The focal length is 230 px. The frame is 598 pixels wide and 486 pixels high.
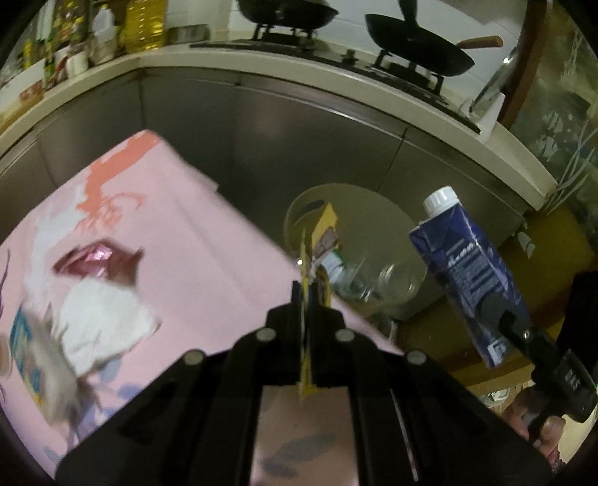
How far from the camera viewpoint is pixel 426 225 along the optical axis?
133 millimetres

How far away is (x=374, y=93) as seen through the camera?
1.102 ft

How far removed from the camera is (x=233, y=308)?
183 millimetres

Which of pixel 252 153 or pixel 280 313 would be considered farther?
pixel 252 153

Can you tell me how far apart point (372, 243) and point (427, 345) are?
502mm

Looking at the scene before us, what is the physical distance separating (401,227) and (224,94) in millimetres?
483

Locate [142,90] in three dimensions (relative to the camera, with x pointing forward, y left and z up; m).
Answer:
(0.485, 0.504, 0.461)

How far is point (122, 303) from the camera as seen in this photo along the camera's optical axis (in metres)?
0.15

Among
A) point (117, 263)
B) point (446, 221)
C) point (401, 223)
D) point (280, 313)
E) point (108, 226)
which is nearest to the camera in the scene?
point (280, 313)

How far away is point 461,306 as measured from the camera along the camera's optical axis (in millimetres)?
119

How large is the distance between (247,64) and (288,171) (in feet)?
0.90

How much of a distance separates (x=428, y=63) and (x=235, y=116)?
1.680ft

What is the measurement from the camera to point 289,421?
138 millimetres

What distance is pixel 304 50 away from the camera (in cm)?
41.3

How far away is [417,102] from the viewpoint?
0.33 metres

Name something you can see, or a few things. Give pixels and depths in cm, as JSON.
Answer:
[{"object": "beige bin", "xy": [358, 202], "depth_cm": 39.2}, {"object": "pink tablecloth", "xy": [194, 224], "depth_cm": 22.1}]

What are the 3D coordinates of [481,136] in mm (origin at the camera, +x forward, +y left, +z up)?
(359, -397, 222)

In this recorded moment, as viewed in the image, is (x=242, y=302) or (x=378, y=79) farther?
(x=378, y=79)
